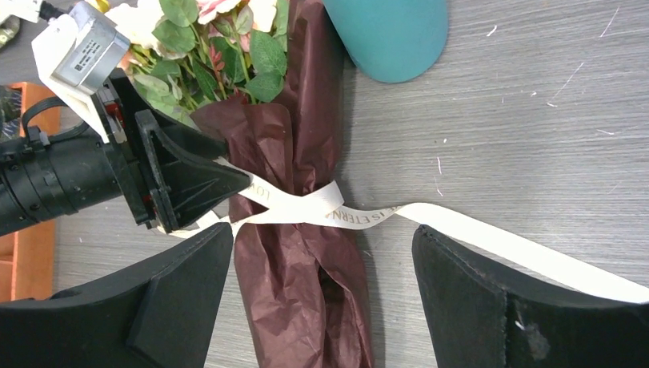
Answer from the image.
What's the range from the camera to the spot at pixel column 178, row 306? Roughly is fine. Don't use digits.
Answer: ninety-seven millimetres
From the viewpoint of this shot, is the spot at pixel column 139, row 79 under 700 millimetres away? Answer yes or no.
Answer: yes
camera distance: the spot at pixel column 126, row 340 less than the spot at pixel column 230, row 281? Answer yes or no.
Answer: yes
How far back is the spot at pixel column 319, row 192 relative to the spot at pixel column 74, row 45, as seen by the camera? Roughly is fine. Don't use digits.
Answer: one hundred twenty-two millimetres
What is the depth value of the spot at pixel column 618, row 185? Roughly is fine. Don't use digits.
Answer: two hundred eighty-seven millimetres
